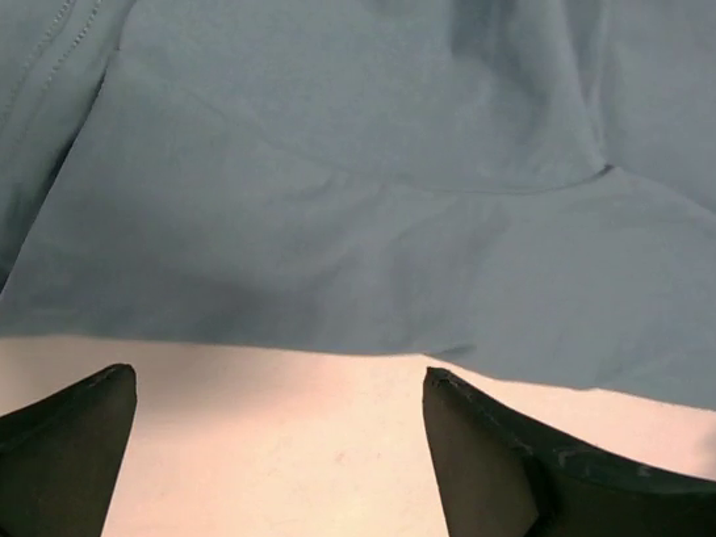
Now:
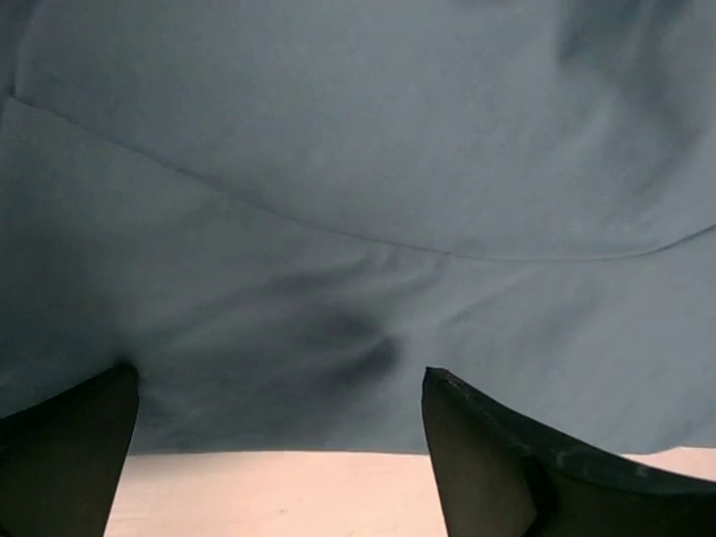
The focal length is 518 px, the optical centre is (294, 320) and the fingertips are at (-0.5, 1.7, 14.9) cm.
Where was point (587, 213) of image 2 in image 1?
[489, 158]
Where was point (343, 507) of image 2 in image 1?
[329, 426]
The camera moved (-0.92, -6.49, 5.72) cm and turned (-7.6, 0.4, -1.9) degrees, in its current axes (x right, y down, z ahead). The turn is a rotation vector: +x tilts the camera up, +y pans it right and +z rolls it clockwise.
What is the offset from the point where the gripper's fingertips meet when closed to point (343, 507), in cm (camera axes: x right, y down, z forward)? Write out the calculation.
Match in image 1: (329, 426)
Lens distortion: small
Without the rotation = (329, 426) rotated by (7.6, -0.4, 1.9) degrees = (322, 357)
Parallax in y = 357 - 507 = -150 px
Pixels from centre = 357 - 320 = 37 px
Depth = (focal length × move down - pixels from centre × move ahead) / parallax = (518 × (-6.49) - 37 × 5.72) / (-150) = (-3361.82 - 211.64) / (-150) = -3573.46 / (-150) = 23.8 cm
Right of the camera = (x - centre x) × depth / focal length = (343 - 294) × 23.8 / 518 = 2.3 cm
Down from the camera = (y - centre y) × depth / focal length = (507 - 320) × 23.8 / 518 = 8.6 cm
Offset = (right, down, depth) - fingertips = (2.3, 8.6, 23.8) - (-0.5, 1.7, 14.9) = (2.8, 6.9, 8.9) cm
Would the fingertips close on that exact spot? no
